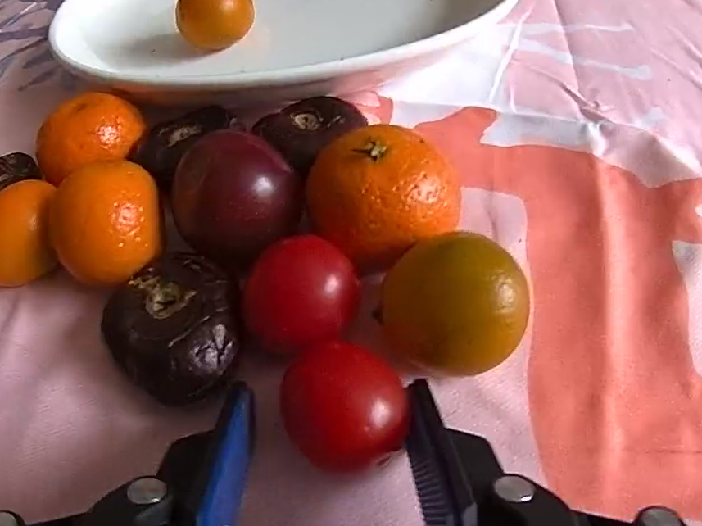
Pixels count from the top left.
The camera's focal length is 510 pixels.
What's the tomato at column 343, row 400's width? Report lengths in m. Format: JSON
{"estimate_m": 0.028}
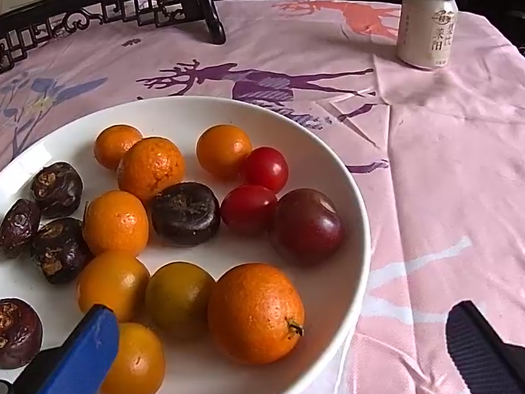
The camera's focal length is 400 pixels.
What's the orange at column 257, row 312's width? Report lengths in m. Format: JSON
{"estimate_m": 0.041}
